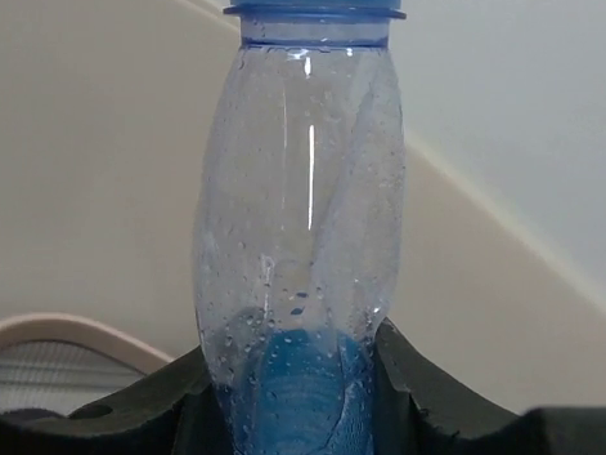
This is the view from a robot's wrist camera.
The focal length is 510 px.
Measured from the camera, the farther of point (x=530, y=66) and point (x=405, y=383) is point (x=530, y=66).
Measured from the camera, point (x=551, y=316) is 43 centimeters away.
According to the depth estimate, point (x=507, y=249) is 46 centimeters from the camera.
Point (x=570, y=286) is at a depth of 42 centimeters.
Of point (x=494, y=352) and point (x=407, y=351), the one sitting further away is point (x=494, y=352).
